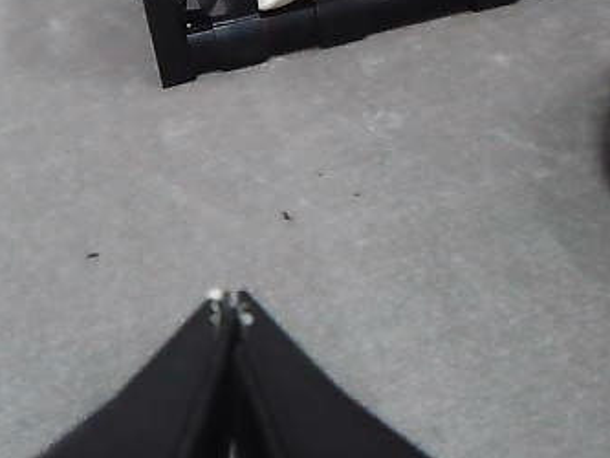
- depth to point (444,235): 11.7 in
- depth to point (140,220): 12.4 in
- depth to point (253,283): 11.3 in
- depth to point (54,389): 10.3 in
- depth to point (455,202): 12.2 in
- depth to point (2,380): 10.4 in
